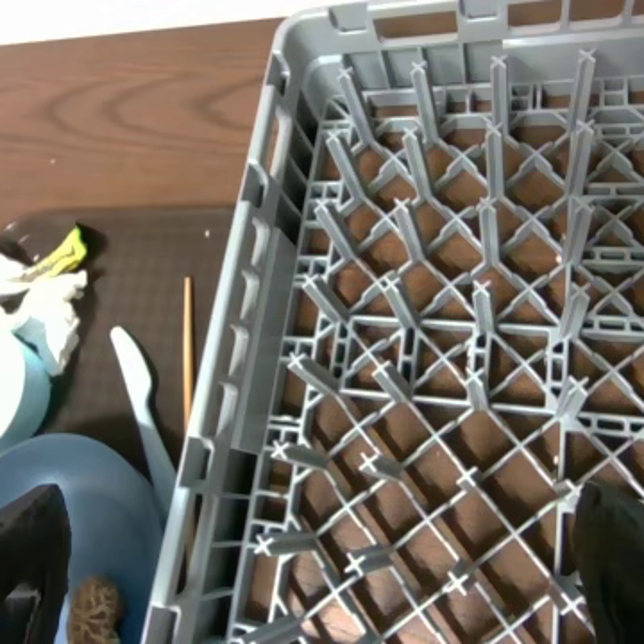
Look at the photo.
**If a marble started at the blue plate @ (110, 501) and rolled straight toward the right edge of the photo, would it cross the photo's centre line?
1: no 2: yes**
2

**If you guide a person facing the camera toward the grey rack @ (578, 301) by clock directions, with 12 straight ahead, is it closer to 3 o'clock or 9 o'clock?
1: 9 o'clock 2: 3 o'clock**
1

